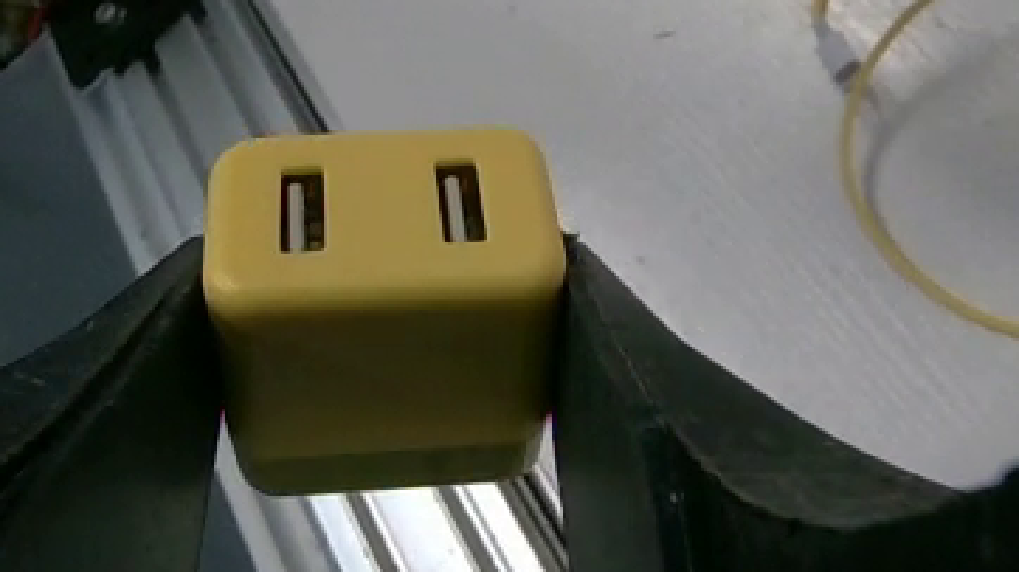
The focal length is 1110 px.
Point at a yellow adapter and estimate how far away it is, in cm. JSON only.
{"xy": [384, 269], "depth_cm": 12.0}
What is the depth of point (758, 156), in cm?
32.5
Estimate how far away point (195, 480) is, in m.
0.123
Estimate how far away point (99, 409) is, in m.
0.090
